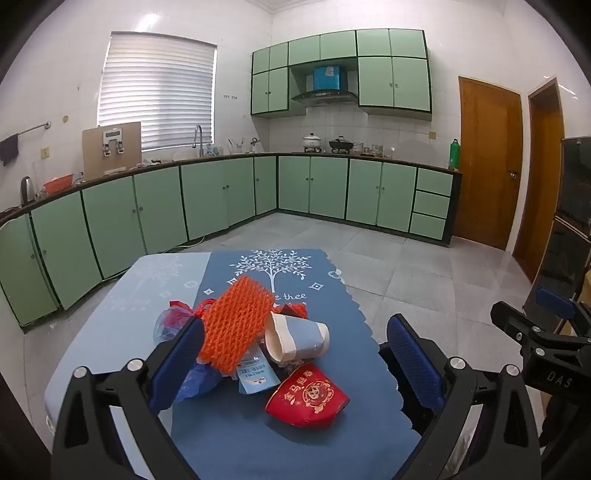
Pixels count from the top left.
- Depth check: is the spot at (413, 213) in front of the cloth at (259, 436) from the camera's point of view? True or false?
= false
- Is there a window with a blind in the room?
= Yes, there is.
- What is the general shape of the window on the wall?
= Rectangular
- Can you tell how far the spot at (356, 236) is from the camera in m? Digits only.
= 2.16
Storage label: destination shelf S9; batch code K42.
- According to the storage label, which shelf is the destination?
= The destination shelf is S9.
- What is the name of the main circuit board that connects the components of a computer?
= The motherboard
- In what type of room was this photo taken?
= A kitchen
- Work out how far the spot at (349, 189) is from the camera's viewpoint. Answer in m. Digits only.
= 2.31
